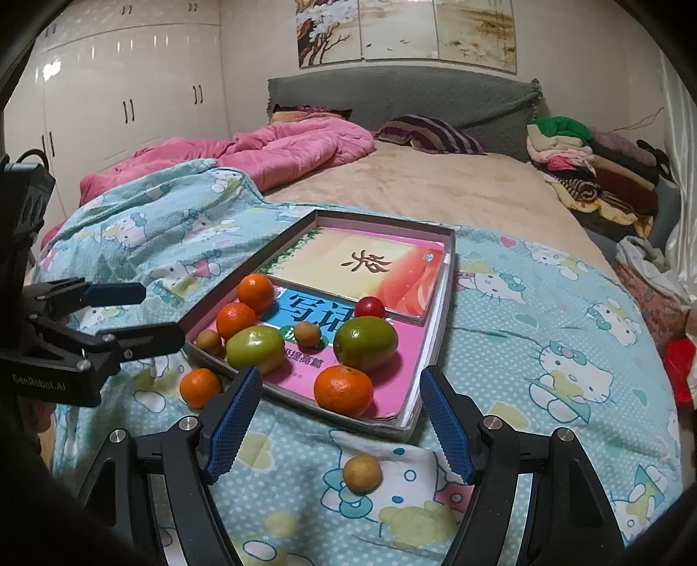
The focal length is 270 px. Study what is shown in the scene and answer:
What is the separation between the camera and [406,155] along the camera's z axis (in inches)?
41.79

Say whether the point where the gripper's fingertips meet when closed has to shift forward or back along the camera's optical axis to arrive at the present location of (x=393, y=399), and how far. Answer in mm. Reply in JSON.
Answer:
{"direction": "forward", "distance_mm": 64}

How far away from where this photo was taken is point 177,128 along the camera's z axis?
179.5 centimetres

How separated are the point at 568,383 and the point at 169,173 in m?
0.75

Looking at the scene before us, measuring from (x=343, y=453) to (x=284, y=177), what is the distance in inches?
27.58

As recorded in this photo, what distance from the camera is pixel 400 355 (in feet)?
0.74

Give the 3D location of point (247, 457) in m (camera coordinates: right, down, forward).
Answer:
(-0.067, 0.110, 0.154)

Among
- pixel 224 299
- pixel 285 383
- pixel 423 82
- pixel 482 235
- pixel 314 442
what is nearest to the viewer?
pixel 314 442

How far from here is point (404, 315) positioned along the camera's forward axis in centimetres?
25.4

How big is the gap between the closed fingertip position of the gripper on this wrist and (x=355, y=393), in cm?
4.1

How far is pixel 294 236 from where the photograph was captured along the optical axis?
388 mm

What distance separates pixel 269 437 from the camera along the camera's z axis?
16.7 centimetres

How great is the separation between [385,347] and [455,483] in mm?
111

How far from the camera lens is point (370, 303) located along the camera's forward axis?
0.24m

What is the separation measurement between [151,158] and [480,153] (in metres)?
1.62

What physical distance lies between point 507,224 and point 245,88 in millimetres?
2845

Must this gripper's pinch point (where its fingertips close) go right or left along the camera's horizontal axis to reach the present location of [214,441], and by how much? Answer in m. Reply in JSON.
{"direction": "left", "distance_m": 0.040}

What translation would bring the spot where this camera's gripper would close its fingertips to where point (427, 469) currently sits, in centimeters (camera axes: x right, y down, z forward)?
(5.0, 6.8, 0.5)

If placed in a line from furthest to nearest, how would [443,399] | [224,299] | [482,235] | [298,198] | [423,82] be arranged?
1. [423,82]
2. [298,198]
3. [482,235]
4. [224,299]
5. [443,399]

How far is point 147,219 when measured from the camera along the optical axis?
376 millimetres

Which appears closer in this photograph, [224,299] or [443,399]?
[443,399]

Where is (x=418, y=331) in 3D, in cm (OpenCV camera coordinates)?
(7.1, 3.1, 24.7)

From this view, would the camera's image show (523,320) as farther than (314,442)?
Yes

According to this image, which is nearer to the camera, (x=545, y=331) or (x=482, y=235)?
(x=545, y=331)

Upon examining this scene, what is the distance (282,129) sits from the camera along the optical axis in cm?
123.0

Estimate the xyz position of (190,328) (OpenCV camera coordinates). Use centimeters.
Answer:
(-15.6, 3.1, 24.0)

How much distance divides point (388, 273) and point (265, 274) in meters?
0.15
